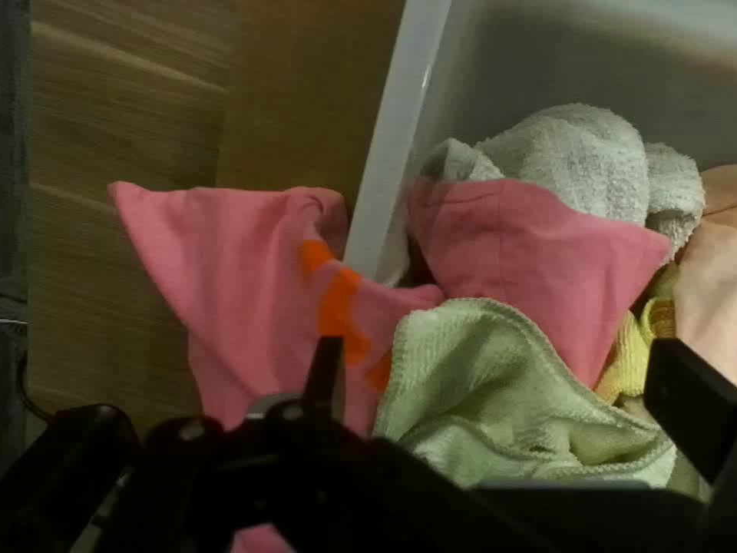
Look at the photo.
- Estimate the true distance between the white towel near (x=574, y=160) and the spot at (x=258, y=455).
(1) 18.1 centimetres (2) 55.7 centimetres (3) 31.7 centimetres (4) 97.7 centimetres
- 1
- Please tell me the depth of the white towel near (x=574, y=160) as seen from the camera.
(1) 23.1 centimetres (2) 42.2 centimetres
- 1
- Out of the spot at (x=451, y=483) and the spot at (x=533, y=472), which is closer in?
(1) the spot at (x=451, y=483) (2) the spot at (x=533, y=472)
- 1
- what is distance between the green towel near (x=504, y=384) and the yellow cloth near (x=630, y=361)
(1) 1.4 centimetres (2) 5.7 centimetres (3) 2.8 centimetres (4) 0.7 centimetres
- 2
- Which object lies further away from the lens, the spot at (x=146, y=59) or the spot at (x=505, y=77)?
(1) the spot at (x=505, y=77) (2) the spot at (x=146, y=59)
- 2
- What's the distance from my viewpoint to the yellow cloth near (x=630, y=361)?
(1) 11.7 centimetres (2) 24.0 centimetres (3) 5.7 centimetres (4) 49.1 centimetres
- 2
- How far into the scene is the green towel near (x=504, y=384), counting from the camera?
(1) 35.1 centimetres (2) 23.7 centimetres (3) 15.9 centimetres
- 2
